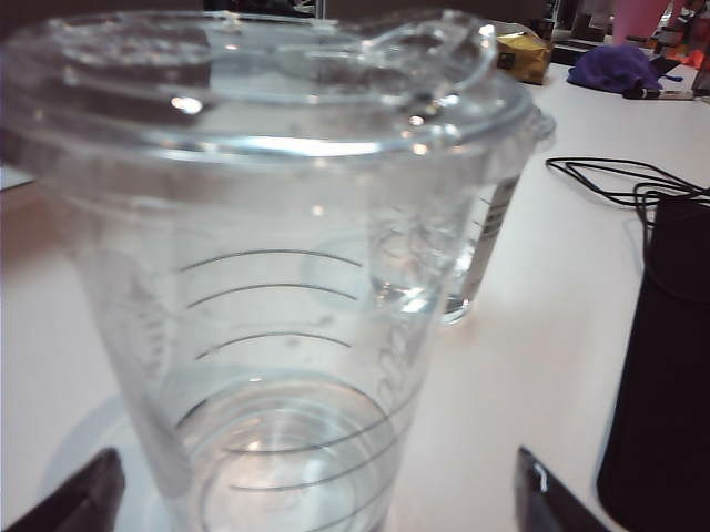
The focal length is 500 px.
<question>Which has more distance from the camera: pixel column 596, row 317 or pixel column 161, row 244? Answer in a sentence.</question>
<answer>I'd go with pixel column 596, row 317.</answer>
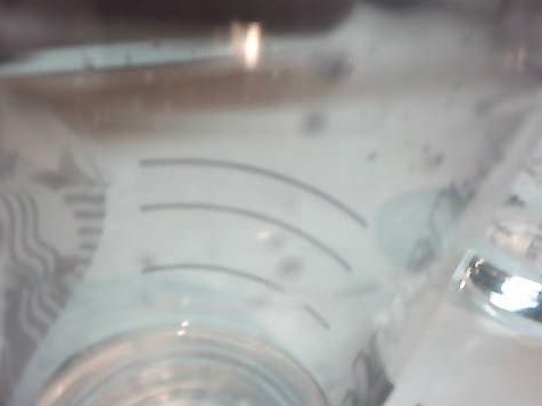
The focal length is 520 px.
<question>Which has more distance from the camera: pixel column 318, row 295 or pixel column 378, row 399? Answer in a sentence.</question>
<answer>I'd go with pixel column 318, row 295.</answer>
